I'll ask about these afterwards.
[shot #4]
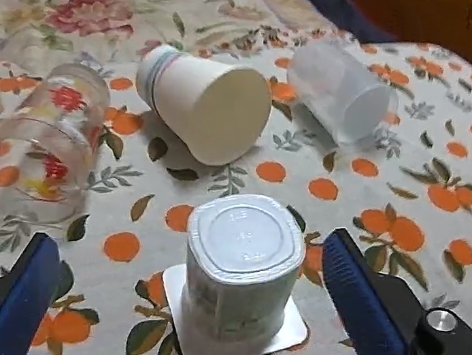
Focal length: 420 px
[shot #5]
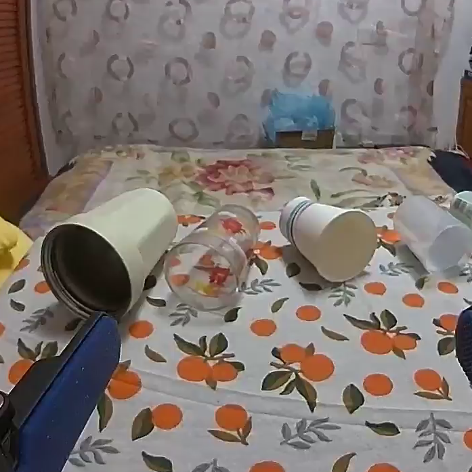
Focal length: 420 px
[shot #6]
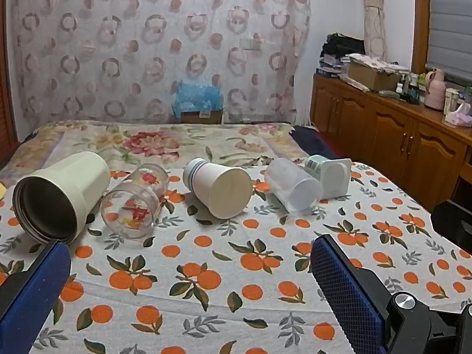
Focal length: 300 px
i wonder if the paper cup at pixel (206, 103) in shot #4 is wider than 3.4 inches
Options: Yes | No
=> No
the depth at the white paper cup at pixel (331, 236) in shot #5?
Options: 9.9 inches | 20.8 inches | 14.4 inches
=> 14.4 inches
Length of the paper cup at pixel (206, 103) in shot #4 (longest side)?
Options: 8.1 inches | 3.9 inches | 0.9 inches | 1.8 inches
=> 3.9 inches
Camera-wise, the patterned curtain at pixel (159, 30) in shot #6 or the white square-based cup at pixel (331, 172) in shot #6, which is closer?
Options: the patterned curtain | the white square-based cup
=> the white square-based cup
